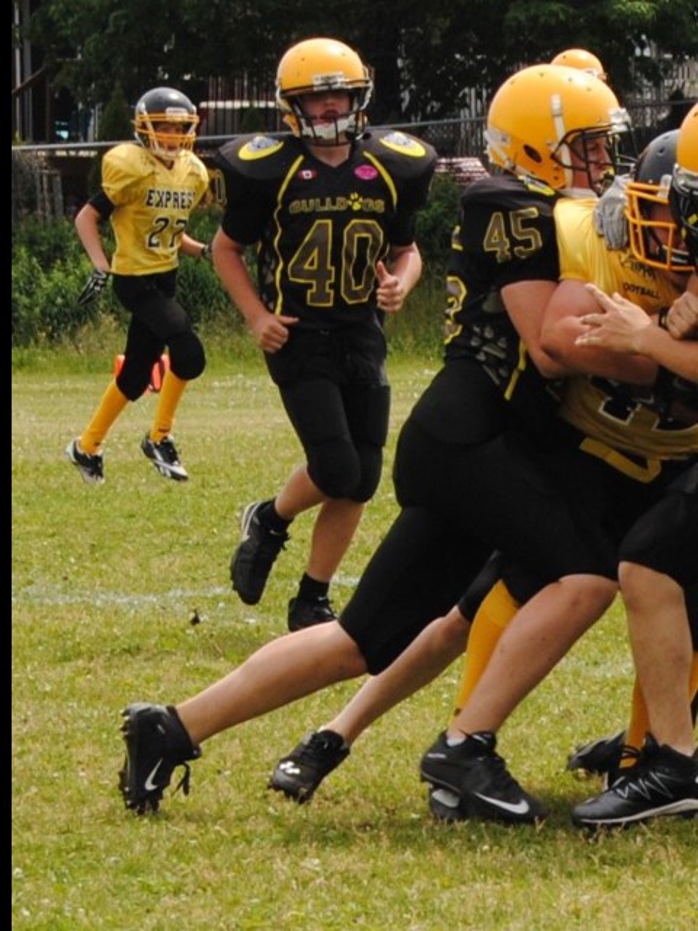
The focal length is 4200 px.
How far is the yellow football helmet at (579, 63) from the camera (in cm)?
1283.5
